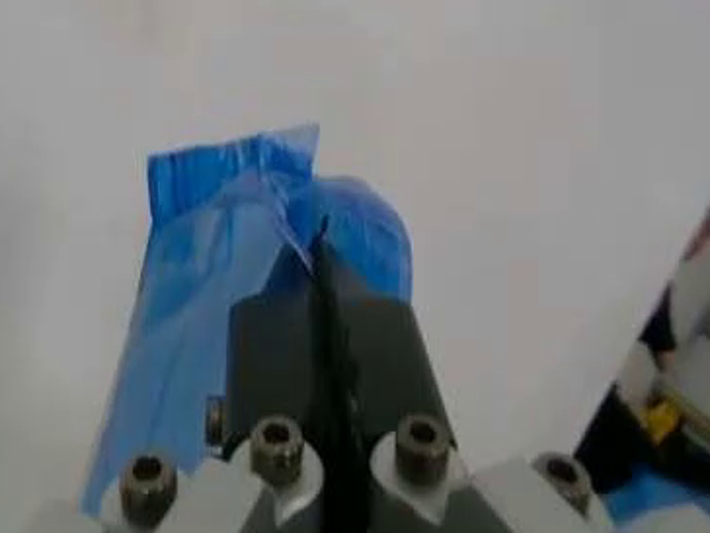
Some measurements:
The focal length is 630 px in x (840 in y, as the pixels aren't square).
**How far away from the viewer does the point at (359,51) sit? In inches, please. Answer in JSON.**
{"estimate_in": 15.9}

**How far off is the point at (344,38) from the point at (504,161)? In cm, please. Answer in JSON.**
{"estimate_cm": 19.0}

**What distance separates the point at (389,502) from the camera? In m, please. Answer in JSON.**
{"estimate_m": 0.088}

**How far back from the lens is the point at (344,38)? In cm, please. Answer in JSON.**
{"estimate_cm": 39.4}

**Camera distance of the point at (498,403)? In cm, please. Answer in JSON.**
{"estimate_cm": 69.6}

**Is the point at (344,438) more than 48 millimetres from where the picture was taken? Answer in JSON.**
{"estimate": true}

